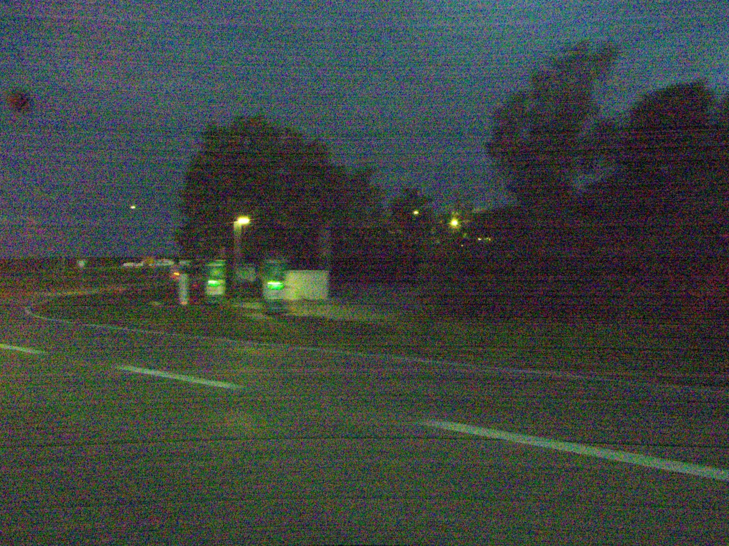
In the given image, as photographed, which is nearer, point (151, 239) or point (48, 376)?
point (48, 376)

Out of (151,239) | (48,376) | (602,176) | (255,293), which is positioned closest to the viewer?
(48,376)

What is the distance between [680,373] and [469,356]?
3.51 m

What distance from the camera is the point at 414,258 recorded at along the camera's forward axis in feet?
138

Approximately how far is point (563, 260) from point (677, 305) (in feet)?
9.50

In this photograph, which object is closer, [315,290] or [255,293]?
[315,290]

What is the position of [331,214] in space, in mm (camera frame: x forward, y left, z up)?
(31614, 2325, 3949)

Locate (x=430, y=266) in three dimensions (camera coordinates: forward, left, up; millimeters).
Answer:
(13712, -2003, 174)

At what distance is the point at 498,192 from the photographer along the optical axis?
30.4 metres

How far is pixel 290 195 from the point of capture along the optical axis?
34.1 meters

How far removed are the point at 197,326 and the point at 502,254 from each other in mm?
9585

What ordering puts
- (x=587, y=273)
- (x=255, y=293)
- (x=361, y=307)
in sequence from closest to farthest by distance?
(x=587, y=273), (x=361, y=307), (x=255, y=293)

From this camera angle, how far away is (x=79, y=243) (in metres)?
31.4

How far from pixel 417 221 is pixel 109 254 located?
2878cm

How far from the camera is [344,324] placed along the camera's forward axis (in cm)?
1388

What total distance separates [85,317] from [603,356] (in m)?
17.0

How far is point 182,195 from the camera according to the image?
34691 millimetres

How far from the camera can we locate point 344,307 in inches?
856

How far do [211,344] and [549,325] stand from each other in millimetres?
8221

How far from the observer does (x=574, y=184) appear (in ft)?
90.9

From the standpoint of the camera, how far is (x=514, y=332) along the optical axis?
10390 mm

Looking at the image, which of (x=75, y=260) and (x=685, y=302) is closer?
(x=685, y=302)

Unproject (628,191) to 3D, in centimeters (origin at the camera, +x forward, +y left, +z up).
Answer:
(2306, -1342, 398)
